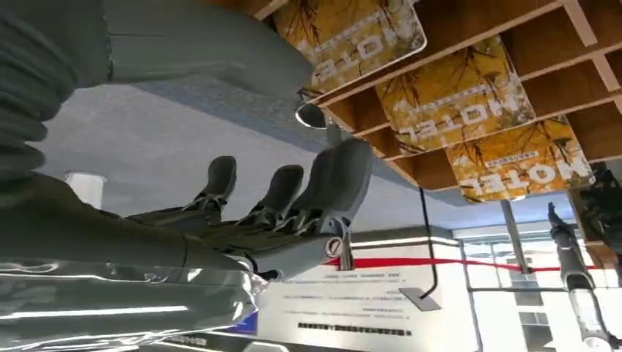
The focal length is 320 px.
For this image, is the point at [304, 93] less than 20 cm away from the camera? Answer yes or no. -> yes
